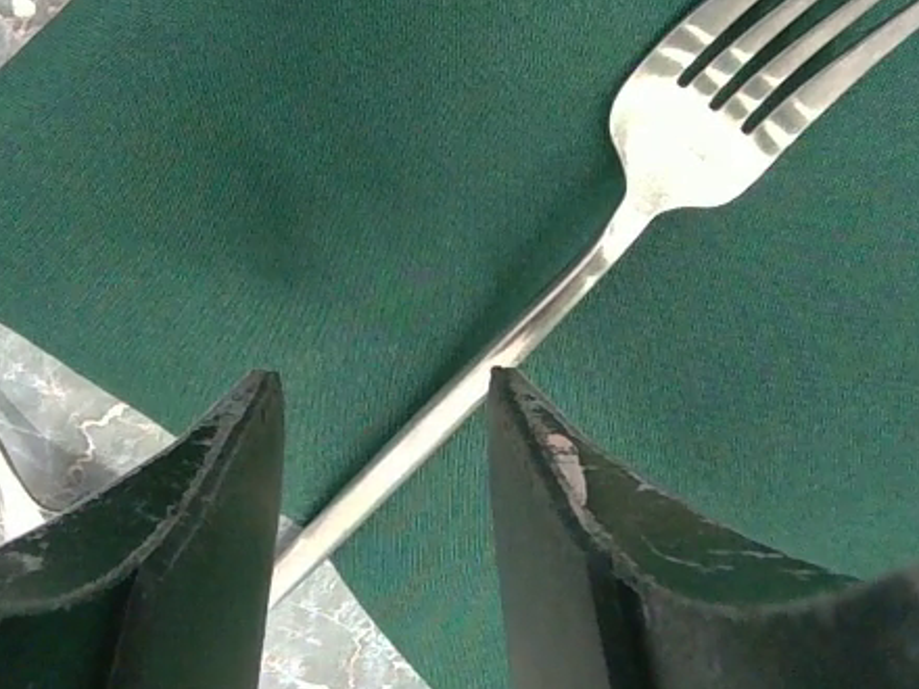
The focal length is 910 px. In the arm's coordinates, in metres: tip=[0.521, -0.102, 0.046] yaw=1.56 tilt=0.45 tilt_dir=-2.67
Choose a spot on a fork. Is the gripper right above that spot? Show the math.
Fork: pixel (696, 136)
Where the gripper would land: (406, 322)
Gap right in the image ≈ 0.046 m
Gap up in the image ≈ 0.038 m
Image right, in the arm's axes = (cos(yaw), sin(yaw)) = (cos(1.56), sin(1.56)) = (0.011, 1.000)
Image up, in the arm's axes = (-sin(yaw), cos(yaw)) = (-1.000, 0.011)
Move = gap right × image right + gap up × image up = 0.046 × (0.011, 1.000) + 0.038 × (-1.000, 0.011) = (-0.037, 0.046) m
New position = tip + move = (0.521, -0.102) + (-0.037, 0.046) = (0.484, -0.056) m
Length of the move = √((-0.037)² + 0.046²) = 0.059 m
Lined up (within 0.02 m)? 0.059 ≥ 0.02, so no
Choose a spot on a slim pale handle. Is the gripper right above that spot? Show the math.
Slim pale handle: pixel (427, 433)
Where the gripper would land: (406, 322)
Gap right in the image ≈ 0.004 m
Gap up in the image ≈ -0.025 m
Image right, in the arm's axes = (cos(yaw), sin(yaw)) = (cos(1.56), sin(1.56)) = (0.011, 1.000)
Image up, in the arm's axes = (-sin(yaw), cos(yaw)) = (-1.000, 0.011)
Move = gap right × image right + gap up × image up = 0.004 × (0.011, 1.000) + (-0.025) × (-1.000, 0.011) = (0.025, 0.004) m
New position = tip + move = (0.521, -0.102) + (0.025, 0.004) = (0.546, -0.098) m
Length of the move = √(0.025² + 0.004²) = 0.025 m
Lined up (within 0.02 m)? 0.025 ≥ 0.02, so no
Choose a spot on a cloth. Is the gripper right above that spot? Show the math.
Cloth: pixel (917, 355)
Where the gripper would land: (406, 322)
Gap right in the image ≈ 0.089 m
Gap up in the image ≈ 0.000 m
Image right, in the arm's axes = (cos(yaw), sin(yaw)) = (cos(1.56), sin(1.56)) = (0.011, 1.000)
Image up, in the arm's axes = (-sin(yaw), cos(yaw)) = (-1.000, 0.011)
Move = gap right × image right + gap up × image up = 0.089 × (0.011, 1.000) + 0.000 × (-1.000, 0.011) = (0.001, 0.089) m
New position = tip + move = (0.521, -0.102) + (0.001, 0.089) = (0.522, -0.013) m
Length of the move = √(0.001² + 0.089²) = 0.089 m
Lined up (within 0.02 m)? 0.089 ≥ 0.02, so no
